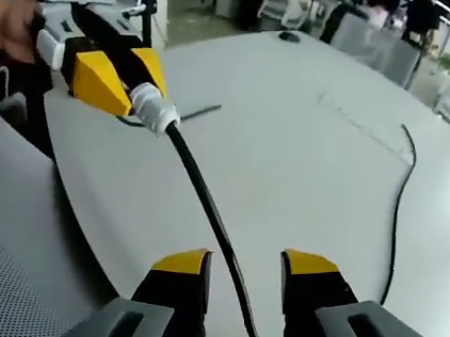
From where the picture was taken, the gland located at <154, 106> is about 11.4 centimetres away.
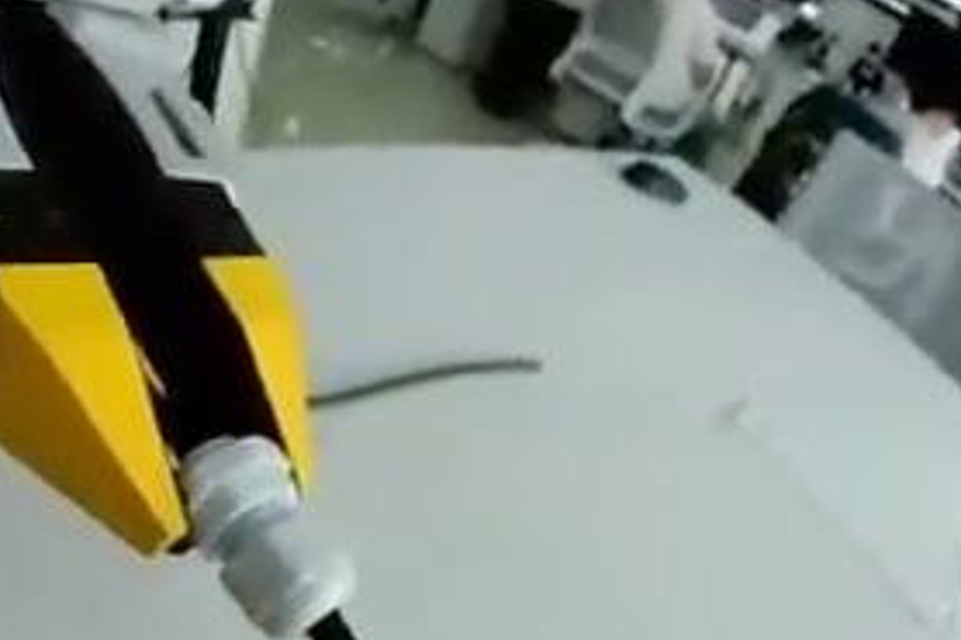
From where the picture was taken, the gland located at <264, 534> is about 10.4 centimetres away.
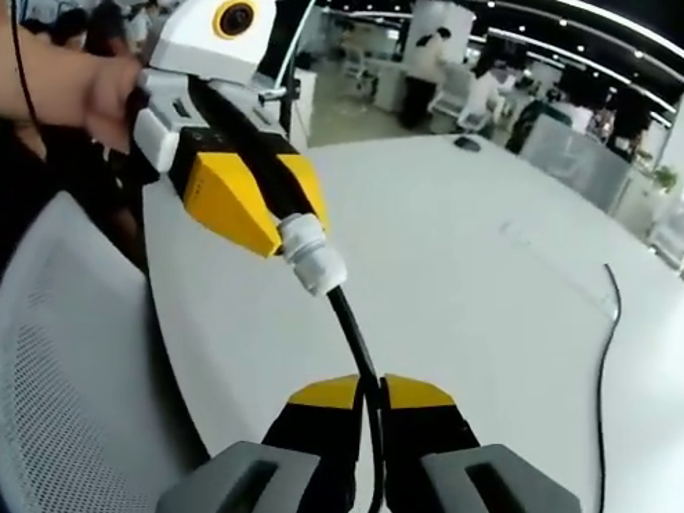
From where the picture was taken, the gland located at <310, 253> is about 11.0 centimetres away.
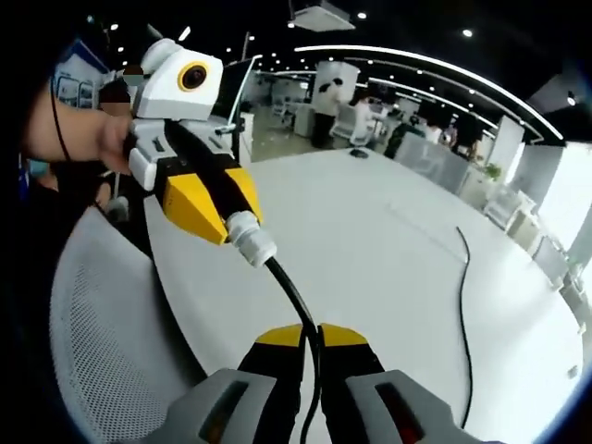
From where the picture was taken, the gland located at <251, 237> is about 10.4 centimetres away.
